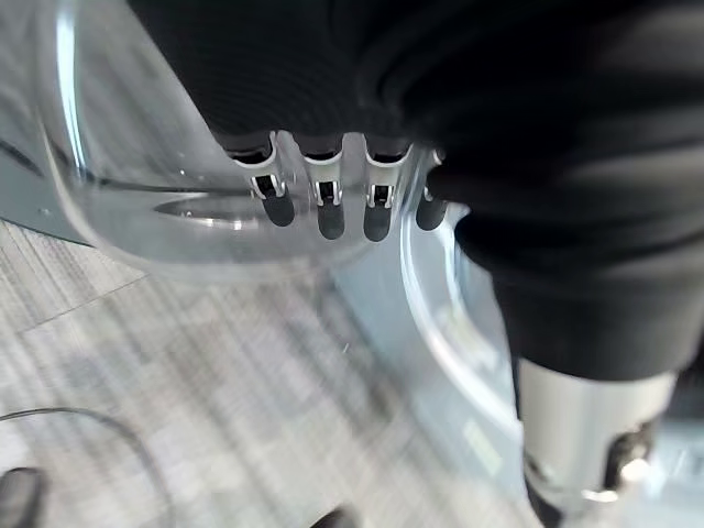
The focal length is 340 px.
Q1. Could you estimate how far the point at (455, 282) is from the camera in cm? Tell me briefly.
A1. That's 47.1 cm.

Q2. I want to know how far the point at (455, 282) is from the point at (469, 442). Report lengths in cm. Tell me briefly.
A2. Estimated: 34.5 cm.

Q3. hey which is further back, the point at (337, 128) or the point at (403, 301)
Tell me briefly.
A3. The point at (403, 301) is further.

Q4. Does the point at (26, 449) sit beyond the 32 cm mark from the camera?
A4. Yes.

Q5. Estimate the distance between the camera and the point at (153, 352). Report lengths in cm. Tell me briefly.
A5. Roughly 53.5 cm.

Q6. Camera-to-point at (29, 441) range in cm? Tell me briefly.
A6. About 45.0 cm from the camera.

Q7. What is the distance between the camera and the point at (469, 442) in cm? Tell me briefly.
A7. I'd say 63.7 cm.

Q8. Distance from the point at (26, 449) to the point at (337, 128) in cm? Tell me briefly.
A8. It's about 61.6 cm.

